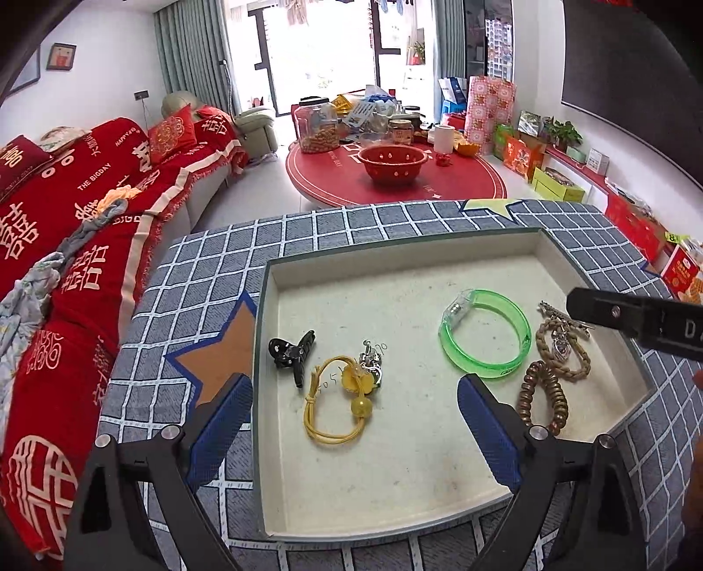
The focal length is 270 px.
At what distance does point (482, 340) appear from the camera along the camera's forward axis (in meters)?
0.194

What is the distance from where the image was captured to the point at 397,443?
0.150 meters

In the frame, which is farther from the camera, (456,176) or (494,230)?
(456,176)

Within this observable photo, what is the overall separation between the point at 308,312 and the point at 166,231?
1004 mm

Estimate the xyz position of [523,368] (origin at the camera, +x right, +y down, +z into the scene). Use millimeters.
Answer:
(127, 51, 173)

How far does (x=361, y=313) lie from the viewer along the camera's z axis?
22.2cm

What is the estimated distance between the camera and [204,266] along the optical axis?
0.293 m

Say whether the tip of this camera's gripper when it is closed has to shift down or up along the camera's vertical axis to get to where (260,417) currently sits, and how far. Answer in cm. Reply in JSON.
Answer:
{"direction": "down", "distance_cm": 3.4}

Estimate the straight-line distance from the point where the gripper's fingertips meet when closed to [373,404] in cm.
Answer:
5.3

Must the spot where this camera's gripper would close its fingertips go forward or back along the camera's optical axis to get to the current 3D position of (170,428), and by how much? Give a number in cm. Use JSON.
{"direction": "back", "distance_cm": 6.4}

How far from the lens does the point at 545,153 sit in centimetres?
150.5

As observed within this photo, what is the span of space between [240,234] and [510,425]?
1.146ft

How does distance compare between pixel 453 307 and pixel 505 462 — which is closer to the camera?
pixel 505 462

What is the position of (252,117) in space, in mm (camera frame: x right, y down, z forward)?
(-831, -1493, 1735)

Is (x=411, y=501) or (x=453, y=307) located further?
(x=453, y=307)

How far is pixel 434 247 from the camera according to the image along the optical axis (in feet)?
0.789

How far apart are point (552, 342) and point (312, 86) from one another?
4668mm

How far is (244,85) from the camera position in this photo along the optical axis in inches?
108.12

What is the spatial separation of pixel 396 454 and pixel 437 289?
5.65 inches

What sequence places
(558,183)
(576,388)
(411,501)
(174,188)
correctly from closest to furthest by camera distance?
(411,501)
(576,388)
(174,188)
(558,183)

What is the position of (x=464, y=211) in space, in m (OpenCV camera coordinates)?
(0.148, -0.119, 0.330)

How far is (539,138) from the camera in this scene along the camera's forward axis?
161.7 centimetres

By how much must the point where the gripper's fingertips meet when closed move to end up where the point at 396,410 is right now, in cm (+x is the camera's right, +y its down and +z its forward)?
(2.7, 3.7, 3.4)

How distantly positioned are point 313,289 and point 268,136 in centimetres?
226.6

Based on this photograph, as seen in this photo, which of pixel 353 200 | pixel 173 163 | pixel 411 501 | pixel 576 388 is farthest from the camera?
pixel 173 163

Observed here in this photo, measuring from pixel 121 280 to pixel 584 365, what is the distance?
1.031 meters

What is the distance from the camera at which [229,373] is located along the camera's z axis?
194 millimetres
